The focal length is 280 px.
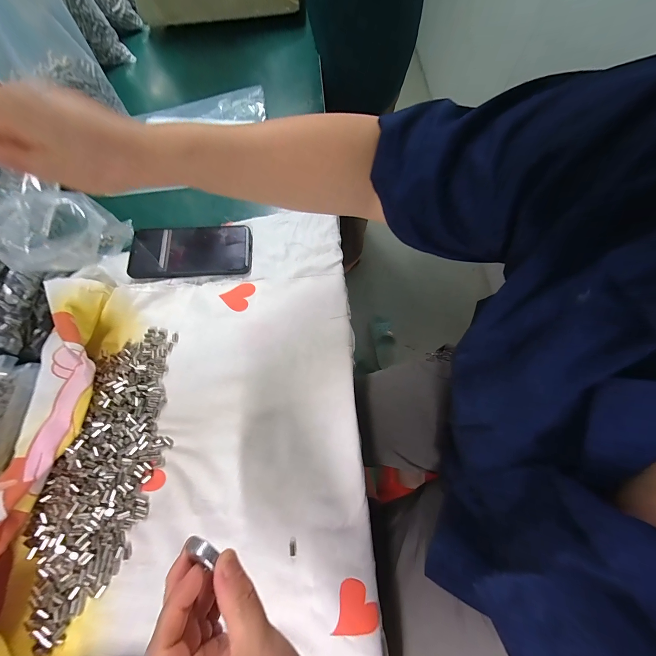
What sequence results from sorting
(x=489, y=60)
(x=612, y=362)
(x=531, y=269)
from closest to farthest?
(x=612, y=362)
(x=531, y=269)
(x=489, y=60)

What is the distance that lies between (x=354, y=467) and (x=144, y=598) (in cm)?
23.5

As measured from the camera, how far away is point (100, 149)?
0.20 metres

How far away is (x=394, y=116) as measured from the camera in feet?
0.80

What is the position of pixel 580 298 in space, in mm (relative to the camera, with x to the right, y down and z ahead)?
(137, -16, 155)

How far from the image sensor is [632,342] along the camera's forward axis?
0.460ft

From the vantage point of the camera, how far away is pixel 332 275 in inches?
15.38

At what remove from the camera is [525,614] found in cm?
19.1

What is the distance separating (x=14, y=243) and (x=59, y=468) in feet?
0.86

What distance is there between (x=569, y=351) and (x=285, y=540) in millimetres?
298

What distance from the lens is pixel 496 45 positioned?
0.31 metres

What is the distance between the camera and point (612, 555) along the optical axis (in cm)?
14.0

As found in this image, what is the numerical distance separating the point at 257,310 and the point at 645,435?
1.156ft

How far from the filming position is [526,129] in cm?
17.0

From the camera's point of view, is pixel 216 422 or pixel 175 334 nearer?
pixel 216 422

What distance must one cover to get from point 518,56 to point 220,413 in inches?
21.05

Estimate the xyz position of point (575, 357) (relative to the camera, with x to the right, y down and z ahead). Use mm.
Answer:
(139, 17, 160)

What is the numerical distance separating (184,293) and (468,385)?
0.36 meters

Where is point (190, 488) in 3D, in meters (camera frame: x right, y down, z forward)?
(-0.148, 0.174, 0.309)

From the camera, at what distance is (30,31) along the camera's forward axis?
0.39 meters

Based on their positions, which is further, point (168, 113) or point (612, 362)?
point (168, 113)

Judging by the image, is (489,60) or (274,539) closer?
(274,539)

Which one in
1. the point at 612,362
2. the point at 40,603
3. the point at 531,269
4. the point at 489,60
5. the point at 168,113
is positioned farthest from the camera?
the point at 168,113
